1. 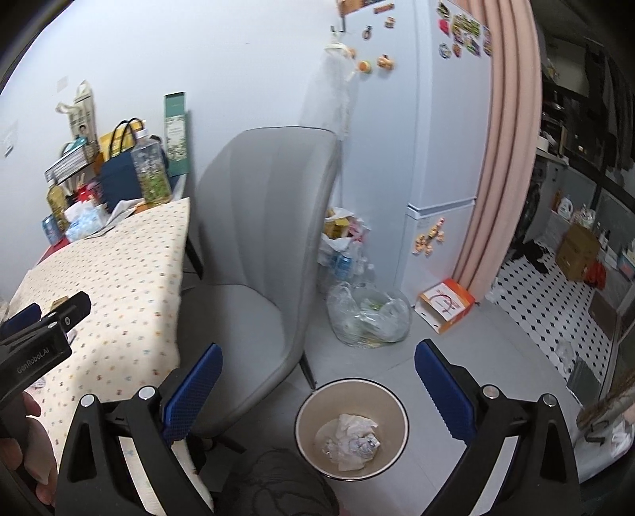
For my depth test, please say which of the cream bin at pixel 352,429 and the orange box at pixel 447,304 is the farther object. The orange box
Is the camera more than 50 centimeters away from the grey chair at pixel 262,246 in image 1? Yes
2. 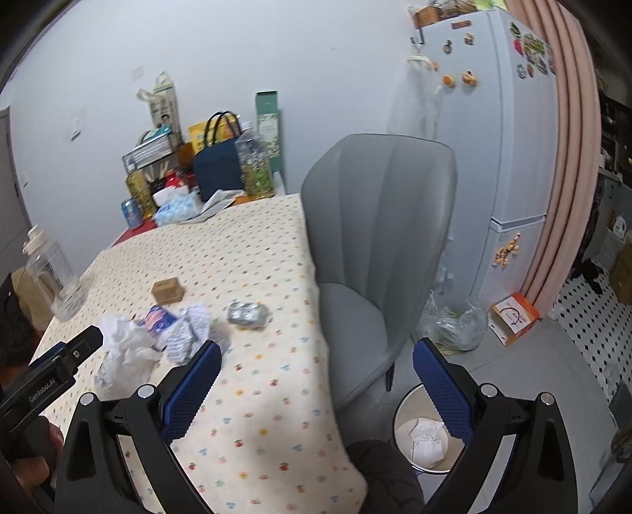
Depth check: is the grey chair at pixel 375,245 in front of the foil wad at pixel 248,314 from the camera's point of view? No
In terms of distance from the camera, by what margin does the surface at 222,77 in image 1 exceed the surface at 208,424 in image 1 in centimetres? 29.9 centimeters
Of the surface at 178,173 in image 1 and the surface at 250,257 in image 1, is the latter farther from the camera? No
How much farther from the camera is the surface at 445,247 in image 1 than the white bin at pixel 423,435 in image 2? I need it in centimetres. 48.6 centimeters
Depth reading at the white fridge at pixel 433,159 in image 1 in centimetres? 69.4 centimeters
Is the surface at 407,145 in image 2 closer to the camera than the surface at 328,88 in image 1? Yes
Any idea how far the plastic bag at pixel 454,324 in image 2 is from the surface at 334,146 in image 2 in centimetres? 80.4 centimeters
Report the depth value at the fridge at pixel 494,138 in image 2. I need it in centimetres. 58.8 centimeters
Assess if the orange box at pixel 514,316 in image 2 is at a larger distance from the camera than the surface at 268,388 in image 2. Yes
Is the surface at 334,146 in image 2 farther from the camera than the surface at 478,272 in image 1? No
